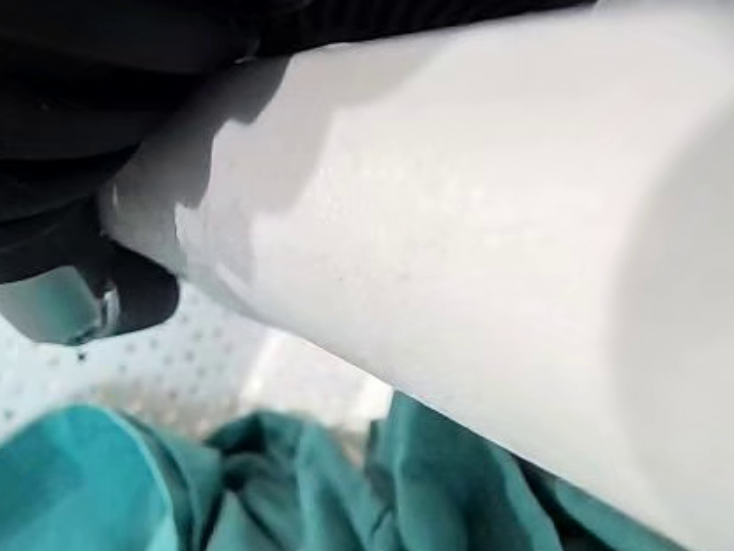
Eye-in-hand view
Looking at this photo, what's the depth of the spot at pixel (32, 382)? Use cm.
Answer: I'd say 20 centimetres.
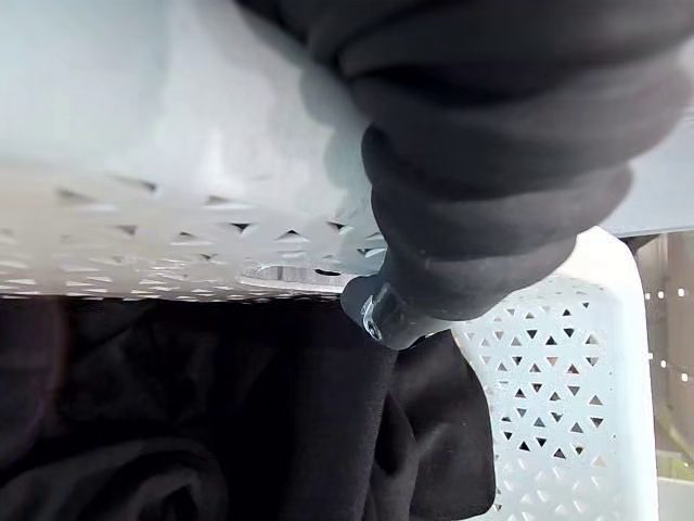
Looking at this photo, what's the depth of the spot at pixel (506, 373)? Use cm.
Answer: I'd say 21 centimetres.
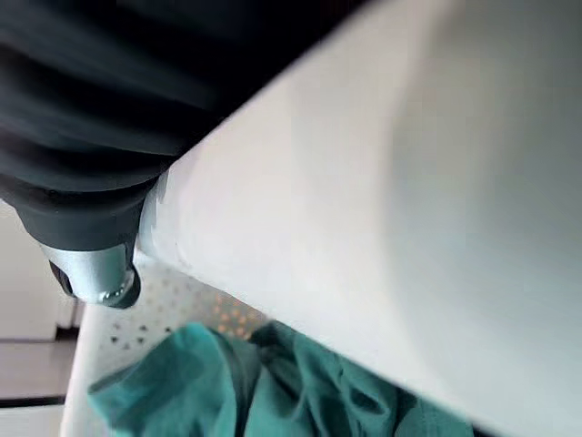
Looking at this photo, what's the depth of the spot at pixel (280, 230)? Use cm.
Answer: I'd say 5 centimetres.
